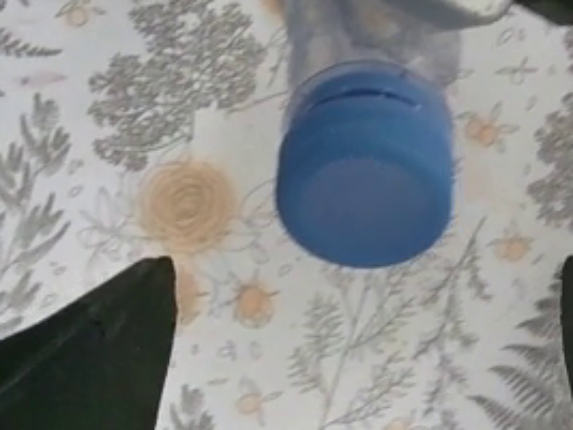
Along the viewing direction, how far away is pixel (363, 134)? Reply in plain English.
From the lens, pixel (363, 134) is about 14.2 cm away.
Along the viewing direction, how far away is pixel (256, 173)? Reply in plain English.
From the lens, pixel (256, 173) is about 37.8 cm away.
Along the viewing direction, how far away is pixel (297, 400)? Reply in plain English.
From the lens, pixel (297, 400) is about 40.5 cm away.
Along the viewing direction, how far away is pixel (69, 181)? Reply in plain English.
From the lens, pixel (69, 181) is about 36.1 cm away.
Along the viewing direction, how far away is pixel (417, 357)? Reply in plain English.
From the lens, pixel (417, 357) is about 41.5 cm away.
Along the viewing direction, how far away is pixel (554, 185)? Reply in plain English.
From the lens, pixel (554, 185) is about 41.4 cm away.
